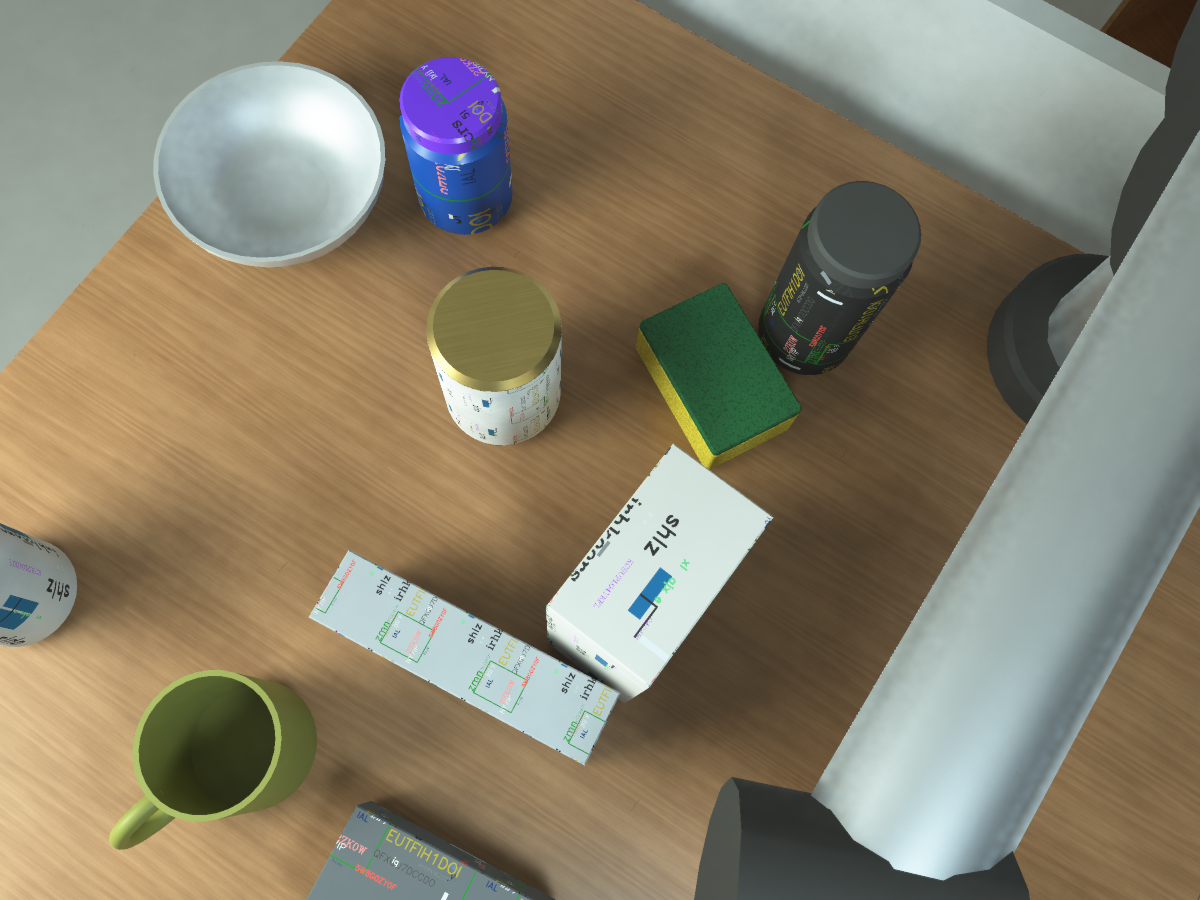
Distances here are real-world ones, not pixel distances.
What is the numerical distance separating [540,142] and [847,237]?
0.266 m

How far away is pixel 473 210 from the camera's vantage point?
0.654 m

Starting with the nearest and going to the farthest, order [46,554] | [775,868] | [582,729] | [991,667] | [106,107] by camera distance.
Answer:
[775,868]
[991,667]
[582,729]
[46,554]
[106,107]

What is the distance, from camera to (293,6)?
162.7 cm

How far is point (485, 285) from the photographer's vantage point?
1.835 ft

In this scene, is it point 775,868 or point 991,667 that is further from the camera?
point 991,667

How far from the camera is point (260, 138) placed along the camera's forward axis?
69.4 cm

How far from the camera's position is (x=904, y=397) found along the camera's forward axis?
2.197 ft

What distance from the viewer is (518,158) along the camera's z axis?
70.8 cm

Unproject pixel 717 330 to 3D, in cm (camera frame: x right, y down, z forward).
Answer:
(7.3, -7.5, 63.4)

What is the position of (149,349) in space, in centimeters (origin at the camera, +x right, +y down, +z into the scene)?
(-29.1, -6.5, 65.6)

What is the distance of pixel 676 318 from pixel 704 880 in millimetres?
339

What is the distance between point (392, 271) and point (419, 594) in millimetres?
248

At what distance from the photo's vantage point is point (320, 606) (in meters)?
0.529

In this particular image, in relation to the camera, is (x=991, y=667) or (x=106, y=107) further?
(x=106, y=107)

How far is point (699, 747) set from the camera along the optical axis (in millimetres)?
601

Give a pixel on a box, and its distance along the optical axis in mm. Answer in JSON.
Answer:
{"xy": [466, 656], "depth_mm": 525}

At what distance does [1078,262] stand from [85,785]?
68.9 centimetres
